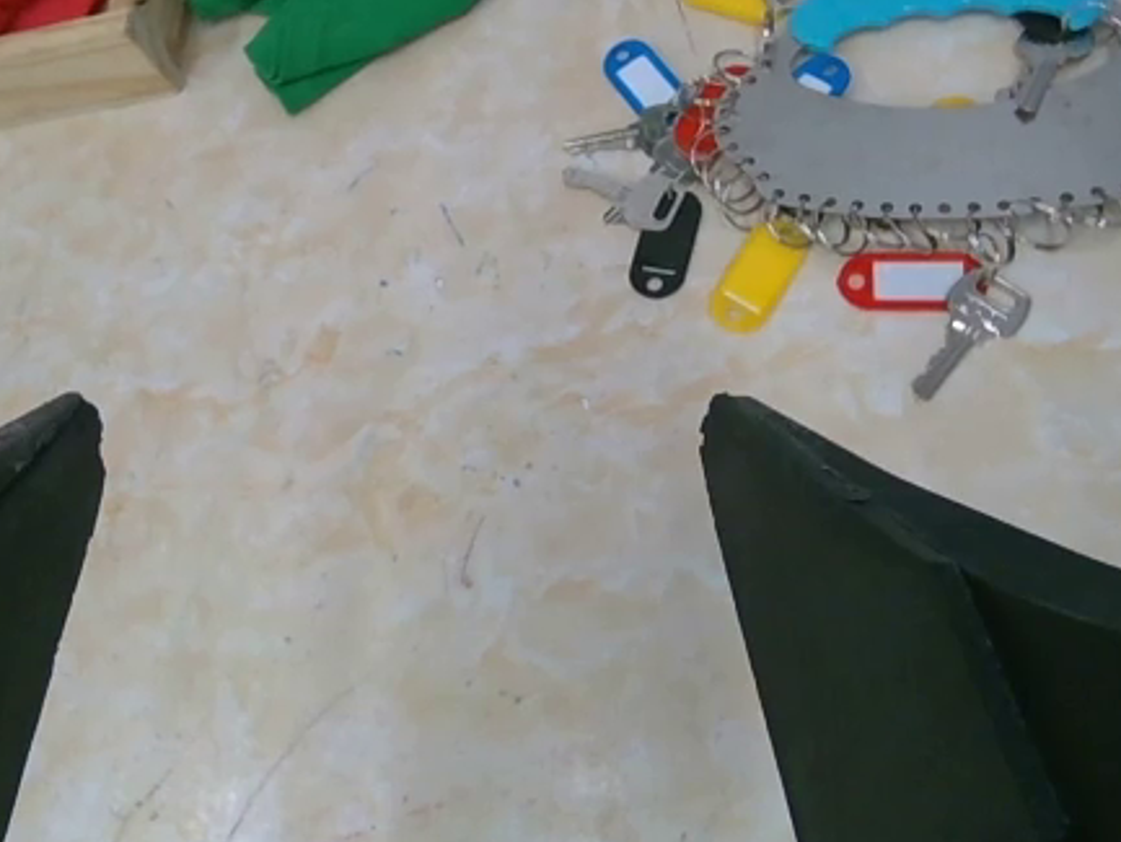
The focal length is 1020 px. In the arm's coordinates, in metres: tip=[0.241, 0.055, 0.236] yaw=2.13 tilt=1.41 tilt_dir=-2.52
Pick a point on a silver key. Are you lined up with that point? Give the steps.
Silver key: pixel (979, 317)
Spot straight below the gripper: (649, 662)
Offset right in the image: about 0.127 m
Offset up in the image: about 0.105 m
Image right, in the arm's axes = (cos(yaw), sin(yaw)) = (cos(2.13), sin(2.13)) = (-0.531, 0.848)
Image up, in the arm's axes = (-sin(yaw), cos(yaw)) = (-0.848, -0.531)
Move = offset right * image right + offset up * image up = 0.127 * (-0.531, 0.848) + 0.105 * (-0.848, -0.531) = (-0.156, 0.052) m
Target = tip + move = (0.241, 0.055) + (-0.156, 0.052) = (0.085, 0.107) m
Length of the move = sqrt((-0.156)^2 + 0.052^2) = 0.164 m
Lined up (within 0.02 m)? 0.164 >= 0.02, so no
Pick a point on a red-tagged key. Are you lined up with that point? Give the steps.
Red-tagged key: pixel (876, 278)
Spot straight below the gripper: (649, 662)
Offset right in the image: about 0.097 m
Offset up in the image: about 0.125 m
Image right, in the arm's axes = (cos(yaw), sin(yaw)) = (cos(2.13), sin(2.13)) = (-0.531, 0.848)
Image up, in the arm's axes = (-sin(yaw), cos(yaw)) = (-0.848, -0.531)
Move = offset right * image right + offset up * image up = 0.097 * (-0.531, 0.848) + 0.125 * (-0.848, -0.531) = (-0.158, 0.016) m
Target = tip + move = (0.241, 0.055) + (-0.158, 0.016) = (0.083, 0.071) m
Length of the move = sqrt((-0.158)^2 + 0.016^2) = 0.159 m
Lined up (within 0.02 m)? 0.159 >= 0.02, so no
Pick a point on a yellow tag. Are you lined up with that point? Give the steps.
Yellow tag: pixel (759, 275)
Spot straight below the gripper: (649, 662)
Offset right in the image: about 0.057 m
Offset up in the image: about 0.133 m
Image right, in the arm's axes = (cos(yaw), sin(yaw)) = (cos(2.13), sin(2.13)) = (-0.531, 0.848)
Image up, in the arm's axes = (-sin(yaw), cos(yaw)) = (-0.848, -0.531)
Move = offset right * image right + offset up * image up = 0.057 * (-0.531, 0.848) + 0.133 * (-0.848, -0.531) = (-0.143, -0.022) m
Target = tip + move = (0.241, 0.055) + (-0.143, -0.022) = (0.098, 0.033) m
Length of the move = sqrt((-0.143)^2 + (-0.022)^2) = 0.145 m
Lined up (within 0.02 m)? 0.145 >= 0.02, so no
